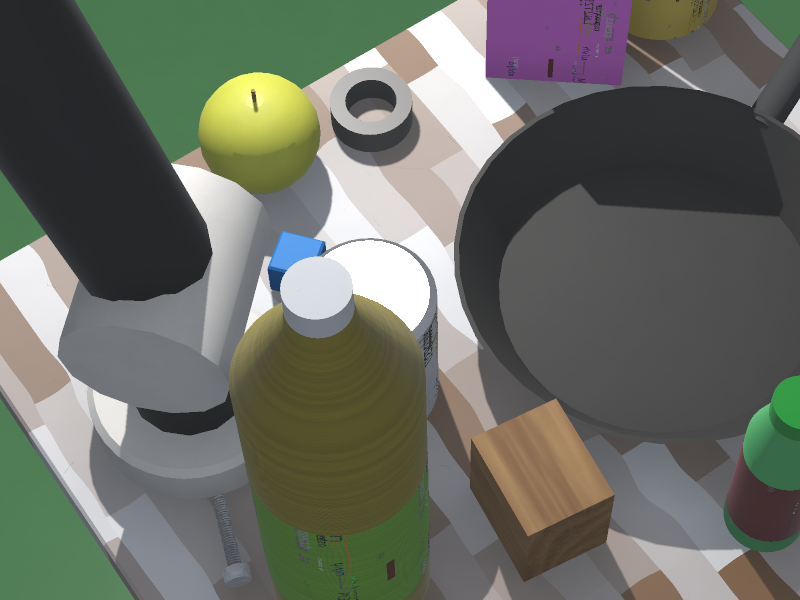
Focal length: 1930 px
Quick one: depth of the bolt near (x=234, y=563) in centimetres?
105.4
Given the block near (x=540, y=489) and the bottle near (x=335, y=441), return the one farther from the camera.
block
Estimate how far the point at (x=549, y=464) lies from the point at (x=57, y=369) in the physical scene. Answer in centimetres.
30.3
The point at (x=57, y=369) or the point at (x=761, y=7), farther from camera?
point at (x=761, y=7)
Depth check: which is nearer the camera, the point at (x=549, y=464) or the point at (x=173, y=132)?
point at (x=549, y=464)
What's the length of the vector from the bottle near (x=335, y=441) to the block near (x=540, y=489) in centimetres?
21.3
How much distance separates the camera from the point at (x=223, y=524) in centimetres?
106.5
